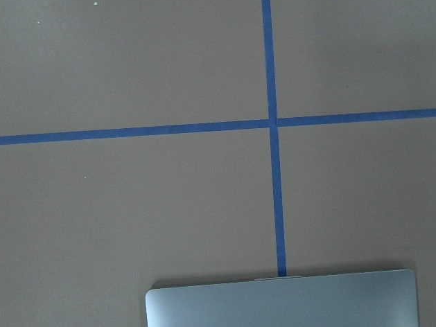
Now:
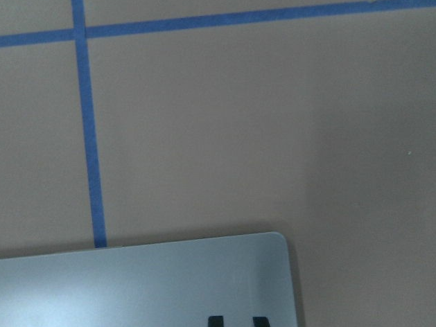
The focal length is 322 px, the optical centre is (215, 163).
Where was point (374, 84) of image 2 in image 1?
out of view
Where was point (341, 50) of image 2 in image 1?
[420, 167]
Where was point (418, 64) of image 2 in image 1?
out of view
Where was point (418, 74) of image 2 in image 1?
out of view
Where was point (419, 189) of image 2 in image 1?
out of view
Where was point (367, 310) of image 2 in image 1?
out of view
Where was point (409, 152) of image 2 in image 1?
out of view
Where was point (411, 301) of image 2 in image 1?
out of view
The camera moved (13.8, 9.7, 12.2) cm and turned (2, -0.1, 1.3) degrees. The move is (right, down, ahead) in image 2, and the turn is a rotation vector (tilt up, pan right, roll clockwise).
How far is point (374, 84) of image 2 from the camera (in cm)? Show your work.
In image 1: out of view, so can't triangulate
Depth: about 24.1 cm
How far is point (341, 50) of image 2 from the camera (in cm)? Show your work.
In image 1: (420, 167)
Lens distortion: small
Without the rotation = (420, 167) rotated by (-2, 0.1, -1.3) degrees = (421, 174)
Shift in y = 174 - 50 = 124 px
Pixels from centre = 174 - 163 = 11 px
Depth = (focal length * move down - pixels from centre * move ahead) / shift = (322 * 9.7 - 11 * 12.2) / 124 = (3123.4 - 134.2) / 124 = 2989.2 / 124 = 24.1 cm
